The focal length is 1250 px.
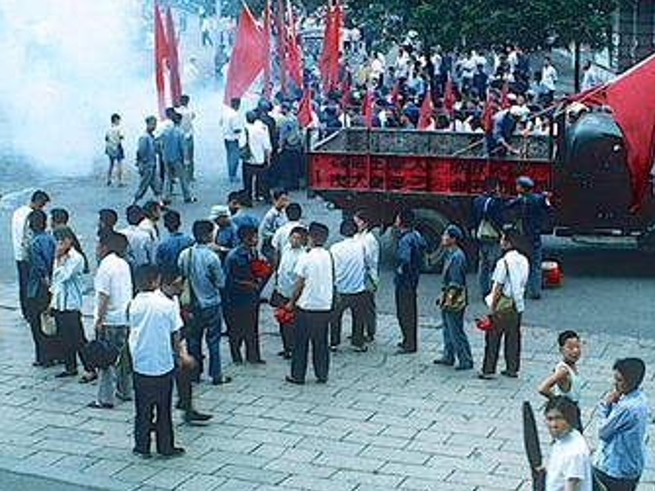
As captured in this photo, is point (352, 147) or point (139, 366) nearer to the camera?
point (139, 366)

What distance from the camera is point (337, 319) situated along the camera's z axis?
1442cm

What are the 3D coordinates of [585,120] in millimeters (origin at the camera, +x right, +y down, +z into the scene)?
(3639, -1765, 17446)

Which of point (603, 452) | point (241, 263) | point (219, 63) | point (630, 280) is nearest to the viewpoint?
point (603, 452)

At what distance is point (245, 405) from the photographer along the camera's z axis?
12.4 m

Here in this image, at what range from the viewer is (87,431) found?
11715 mm

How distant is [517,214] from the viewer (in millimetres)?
15878

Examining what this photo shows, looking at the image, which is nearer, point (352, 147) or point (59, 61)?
point (352, 147)

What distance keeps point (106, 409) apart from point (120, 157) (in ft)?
39.5

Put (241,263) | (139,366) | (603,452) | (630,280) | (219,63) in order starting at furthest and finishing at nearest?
(219,63) → (630,280) → (241,263) → (139,366) → (603,452)

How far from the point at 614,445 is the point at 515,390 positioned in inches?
169

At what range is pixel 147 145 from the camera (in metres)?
22.1

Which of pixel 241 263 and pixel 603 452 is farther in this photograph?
pixel 241 263

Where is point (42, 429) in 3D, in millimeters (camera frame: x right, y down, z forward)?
(-2646, 1706, 11768)

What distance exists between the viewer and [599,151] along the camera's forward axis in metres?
17.1

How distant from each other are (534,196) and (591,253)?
3.53m

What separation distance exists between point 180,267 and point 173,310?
210cm

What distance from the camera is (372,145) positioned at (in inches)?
762

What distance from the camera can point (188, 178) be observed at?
77.5ft

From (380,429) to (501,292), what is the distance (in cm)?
210

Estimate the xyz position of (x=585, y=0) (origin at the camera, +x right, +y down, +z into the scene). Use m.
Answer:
(6.28, -5.95, 30.09)

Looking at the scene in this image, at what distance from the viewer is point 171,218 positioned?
43.5ft

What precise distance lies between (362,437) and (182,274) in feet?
8.81
